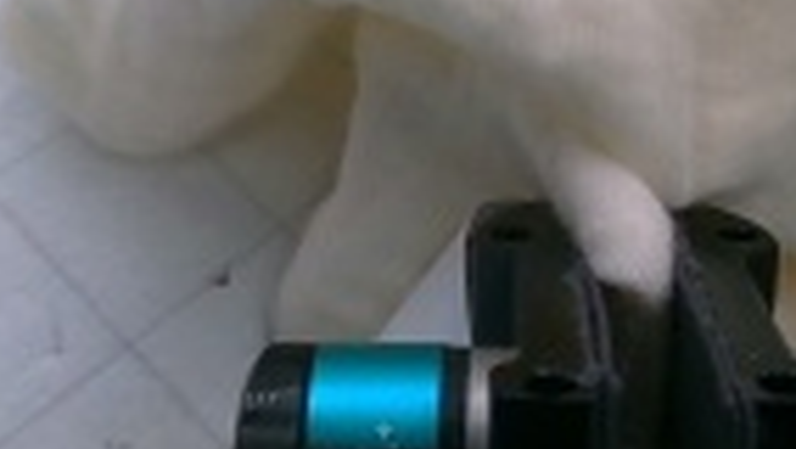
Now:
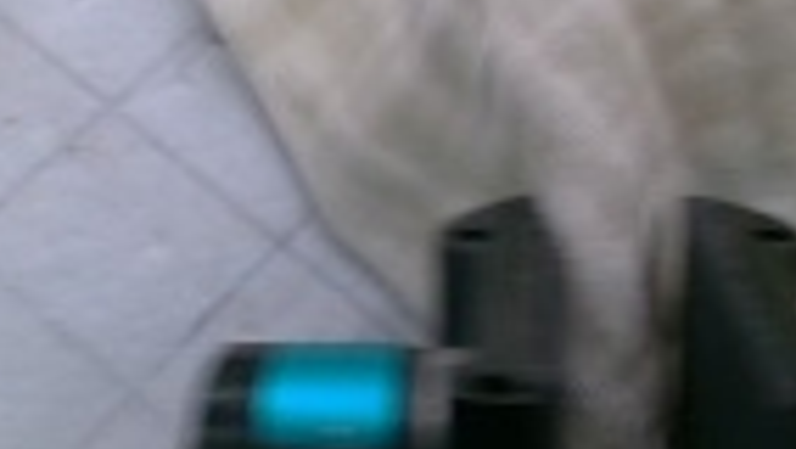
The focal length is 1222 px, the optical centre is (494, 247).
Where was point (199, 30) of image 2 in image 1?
hidden
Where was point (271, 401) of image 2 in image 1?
on the gripper
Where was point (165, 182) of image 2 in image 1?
out of view
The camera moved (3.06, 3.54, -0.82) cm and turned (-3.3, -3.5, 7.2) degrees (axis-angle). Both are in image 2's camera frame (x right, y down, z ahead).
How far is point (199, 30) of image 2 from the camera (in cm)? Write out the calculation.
Same point in image 1: hidden, so can't triangulate
Estimated depth ≈ 12.7 cm
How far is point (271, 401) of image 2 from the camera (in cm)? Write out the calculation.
Same point in image 1: it moves with the camera, so can't triangulate
Estimated depth ≈ 7.9 cm
